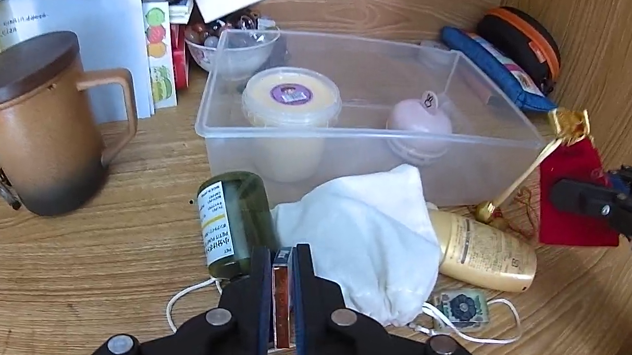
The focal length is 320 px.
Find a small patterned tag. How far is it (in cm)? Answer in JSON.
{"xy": [461, 309], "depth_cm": 16.2}
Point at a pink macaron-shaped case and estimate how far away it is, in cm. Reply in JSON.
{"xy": [422, 122], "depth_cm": 25.1}
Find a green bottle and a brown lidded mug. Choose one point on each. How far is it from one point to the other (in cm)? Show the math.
Green bottle: pixel (234, 223), depth ≈ 16.1 cm
Brown lidded mug: pixel (44, 124), depth ≈ 15.3 cm
Gap across the image ≈ 13.2 cm
Depth gap = 16.1 - 15.3 = 0.8 cm
Distance = sqrt(gap across the image^2 + depth gap^2) = sqrt(13.2^2 + 0.8^2) = 13.2 cm
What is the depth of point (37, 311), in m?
0.146
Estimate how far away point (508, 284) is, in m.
0.171
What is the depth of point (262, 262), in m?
0.106
